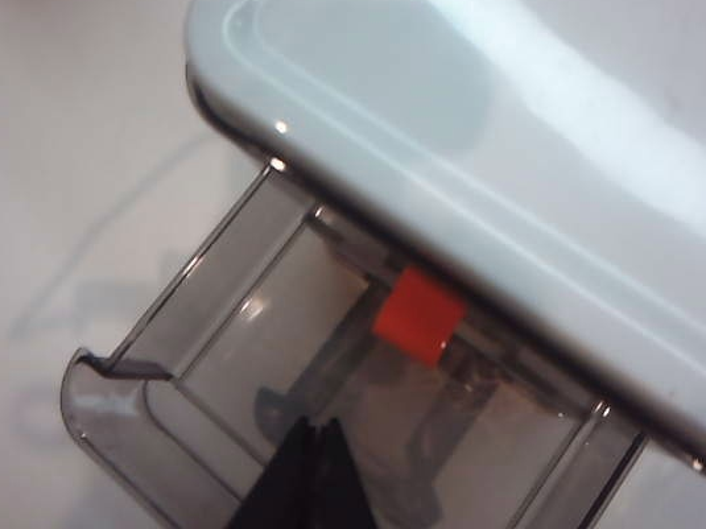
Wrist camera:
Input: Measure the sideways offset of the shiny white plastic lid at [540, 83] from the jaws. A rough figure will do.
Output: 4 cm right
Input: The shiny white plastic lid at [540, 83]: how far in front of the fingers, along the direction the hand points? A rough figure will do.
Output: 5 cm
